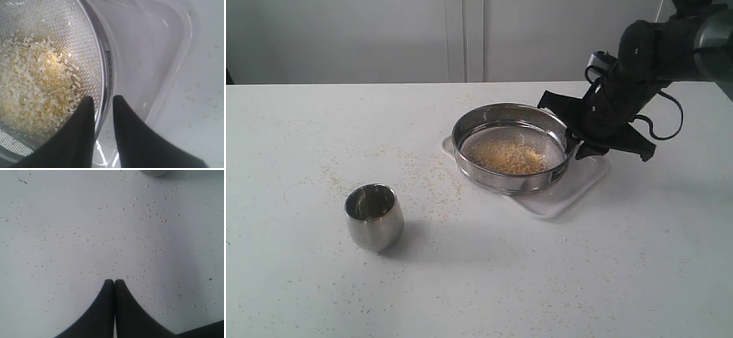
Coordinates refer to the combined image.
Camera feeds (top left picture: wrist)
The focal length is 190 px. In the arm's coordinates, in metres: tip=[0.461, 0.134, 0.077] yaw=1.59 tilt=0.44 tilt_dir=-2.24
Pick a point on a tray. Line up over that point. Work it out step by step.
Tray: pixel (157, 39)
Where the gripper would land: (118, 96)
Gap right in the picture: about 0.031 m
Gap up in the picture: about 0.051 m
Picture right, in the arm's axes = (cos(yaw), sin(yaw)) = (cos(1.59), sin(1.59)) = (-0.019, 1.000)
Picture up, in the arm's axes = (-sin(yaw), cos(yaw)) = (-1.000, -0.019)
Move = gap right * picture right + gap up * picture up = 0.031 * (-0.019, 1.000) + 0.051 * (-1.000, -0.019) = (-0.052, 0.030) m
Goal = tip + move = (0.461, 0.134) + (-0.052, 0.030) = (0.409, 0.164) m
Distance to move = sqrt((-0.052)^2 + 0.030^2) = 0.060 m
Lined up before the move (within 0.02 m)? 0.060 >= 0.02, so no
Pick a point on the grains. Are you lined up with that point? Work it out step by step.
Grains: pixel (29, 87)
Where the gripper would land: (118, 96)
Gap right in the picture: about -0.088 m
Gap up in the picture: about 0.005 m
Picture right, in the arm's axes = (cos(yaw), sin(yaw)) = (cos(1.59), sin(1.59)) = (-0.019, 1.000)
Picture up, in the arm's axes = (-sin(yaw), cos(yaw)) = (-1.000, -0.019)
Move = gap right * picture right + gap up * picture up = -0.088 * (-0.019, 1.000) + 0.005 * (-1.000, -0.019) = (-0.003, -0.088) m
Goal = tip + move = (0.461, 0.134) + (-0.003, -0.088) = (0.458, 0.046) m
Distance to move = sqrt((-0.003)^2 + (-0.088)^2) = 0.088 m
Lined up (within 0.02 m)? 0.088 >= 0.02, so no
